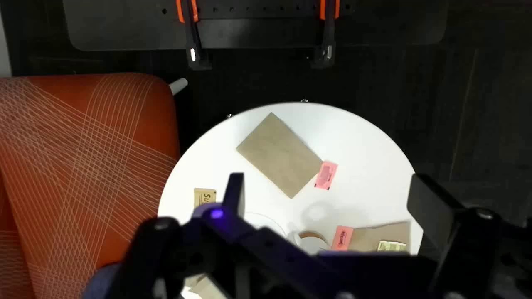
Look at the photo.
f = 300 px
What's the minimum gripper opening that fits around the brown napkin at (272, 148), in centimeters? 10.5 centimeters
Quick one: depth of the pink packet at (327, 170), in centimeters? 65.4 centimeters
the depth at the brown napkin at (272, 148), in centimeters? 63.2 centimeters
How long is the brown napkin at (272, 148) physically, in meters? 0.162 meters
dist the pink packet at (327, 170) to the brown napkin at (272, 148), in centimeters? 13.0 centimeters
